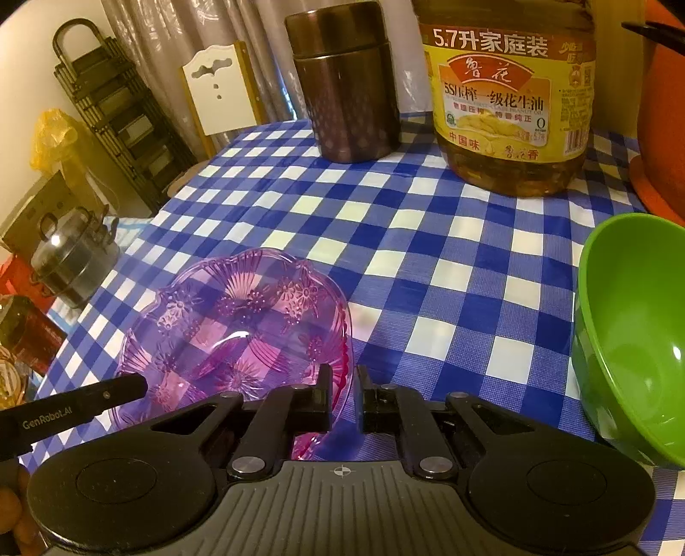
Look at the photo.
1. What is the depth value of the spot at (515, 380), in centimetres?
17 cm.
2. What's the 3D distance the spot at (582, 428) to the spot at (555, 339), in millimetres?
64 mm.
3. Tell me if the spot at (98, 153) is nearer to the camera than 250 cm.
Yes.
